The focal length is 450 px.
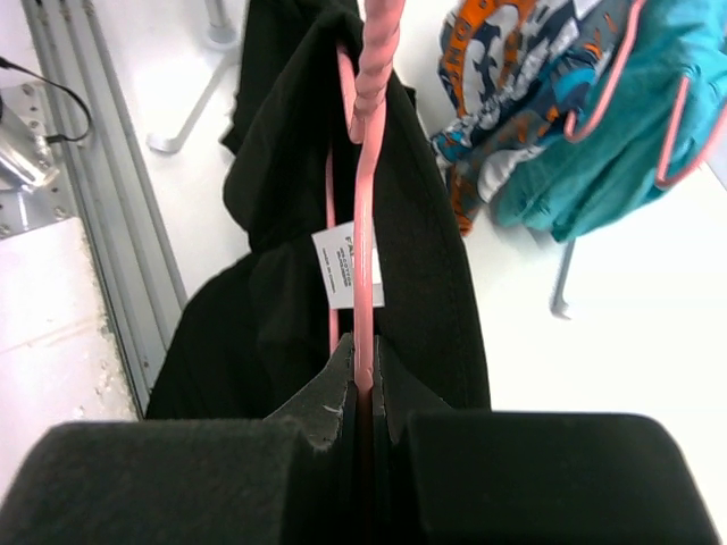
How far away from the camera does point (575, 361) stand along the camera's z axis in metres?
0.50

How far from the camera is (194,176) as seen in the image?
538 millimetres

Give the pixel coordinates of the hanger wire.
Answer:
(364,250)

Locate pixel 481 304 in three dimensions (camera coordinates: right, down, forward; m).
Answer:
(0.129, 0.034, 0.515)

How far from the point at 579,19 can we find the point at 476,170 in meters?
0.12

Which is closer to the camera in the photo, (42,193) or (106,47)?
(42,193)

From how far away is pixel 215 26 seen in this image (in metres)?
0.56

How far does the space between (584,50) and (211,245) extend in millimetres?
410

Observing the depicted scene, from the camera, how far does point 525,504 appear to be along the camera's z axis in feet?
0.10

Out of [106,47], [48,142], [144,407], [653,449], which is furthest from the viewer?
[106,47]

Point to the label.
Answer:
(341, 267)

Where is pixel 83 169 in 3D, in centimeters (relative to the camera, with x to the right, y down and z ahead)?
(-35.2, -13.1, 54.5)

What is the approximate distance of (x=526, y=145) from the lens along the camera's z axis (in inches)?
11.90

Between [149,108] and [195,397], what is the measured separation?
36.8 centimetres

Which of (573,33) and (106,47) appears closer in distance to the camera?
(573,33)

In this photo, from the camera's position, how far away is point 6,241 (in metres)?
0.49

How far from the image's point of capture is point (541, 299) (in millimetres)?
522

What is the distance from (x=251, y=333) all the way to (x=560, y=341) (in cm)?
34.7

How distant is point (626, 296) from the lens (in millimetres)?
529
